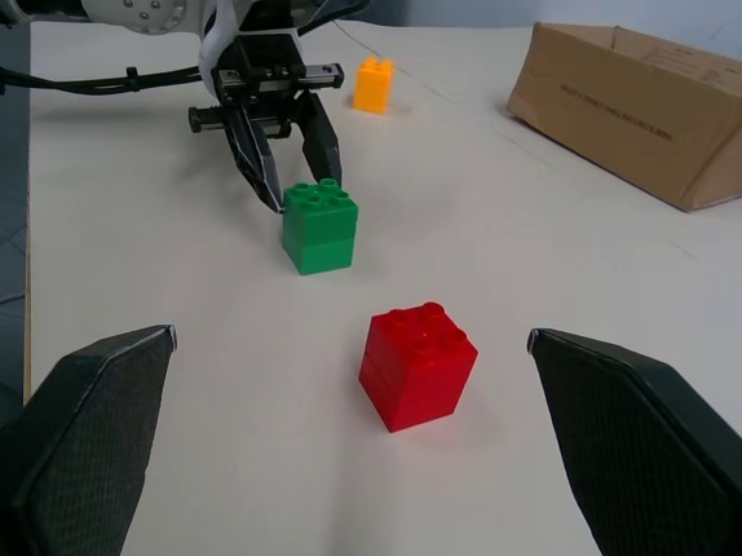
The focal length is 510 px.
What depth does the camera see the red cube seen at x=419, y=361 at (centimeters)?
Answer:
18.2 centimeters
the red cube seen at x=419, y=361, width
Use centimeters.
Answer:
4.9 centimeters
